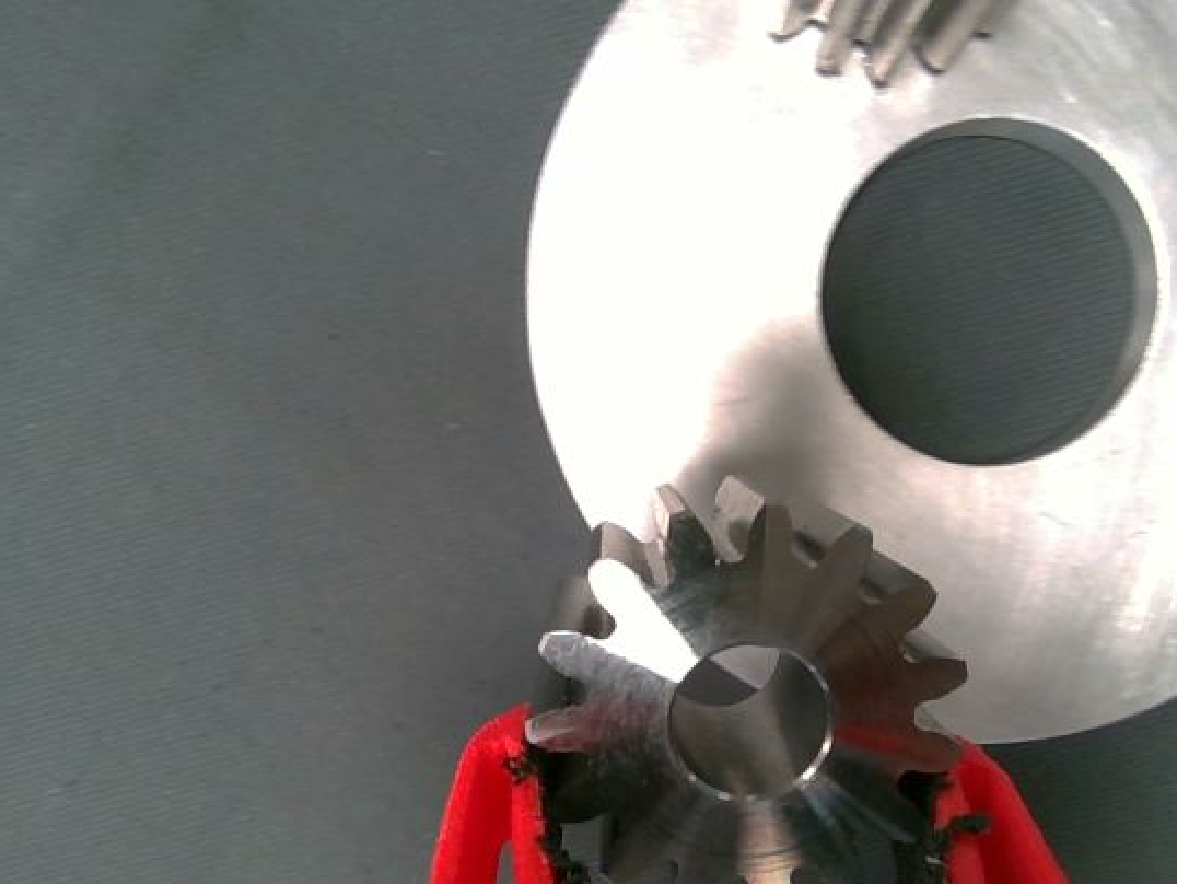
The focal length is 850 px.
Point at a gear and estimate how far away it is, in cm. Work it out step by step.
Position in the image: (773, 635)
Opposite edges: (670, 857), (841, 517)
Size in pixels = √((841 − 670)² + (857 − 517)²) = 381 px
True size ≈ 3.7 cm
Depth = focal length × true size ÷ size in pixels = 850 × 3.7 ÷ 381 = 8.3 cm
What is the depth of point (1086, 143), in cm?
12.4
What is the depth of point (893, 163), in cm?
13.0
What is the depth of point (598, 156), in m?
0.13
